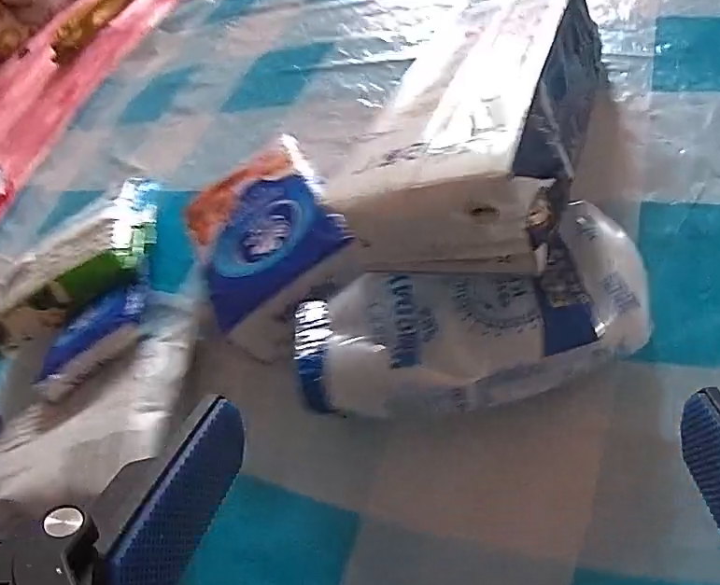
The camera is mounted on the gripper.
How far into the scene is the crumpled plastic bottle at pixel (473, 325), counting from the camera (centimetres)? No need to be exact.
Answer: 14
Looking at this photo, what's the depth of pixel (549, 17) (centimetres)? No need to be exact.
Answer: 17
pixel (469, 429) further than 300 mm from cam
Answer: no
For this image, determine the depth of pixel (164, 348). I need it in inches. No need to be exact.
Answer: 8
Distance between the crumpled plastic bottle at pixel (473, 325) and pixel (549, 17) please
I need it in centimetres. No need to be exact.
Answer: 11
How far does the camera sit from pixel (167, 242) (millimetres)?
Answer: 256
